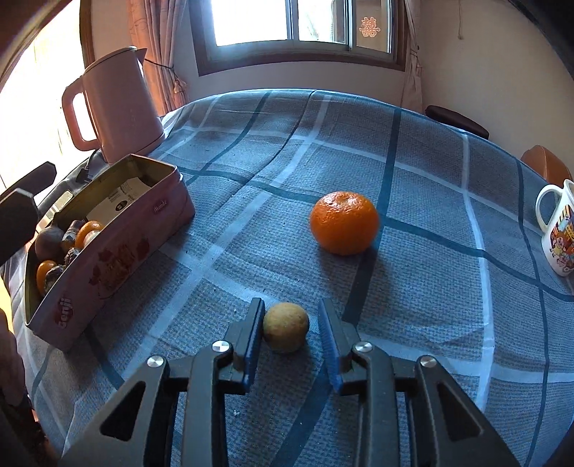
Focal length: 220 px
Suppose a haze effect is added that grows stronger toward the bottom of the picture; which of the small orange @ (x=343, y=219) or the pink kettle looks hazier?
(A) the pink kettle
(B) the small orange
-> (B) the small orange
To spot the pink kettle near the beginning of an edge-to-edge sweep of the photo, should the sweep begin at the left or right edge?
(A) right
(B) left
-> (B) left
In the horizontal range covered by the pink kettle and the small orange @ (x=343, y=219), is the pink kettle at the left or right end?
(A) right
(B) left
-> (B) left
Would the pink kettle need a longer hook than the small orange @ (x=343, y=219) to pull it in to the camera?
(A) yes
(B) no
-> (A) yes
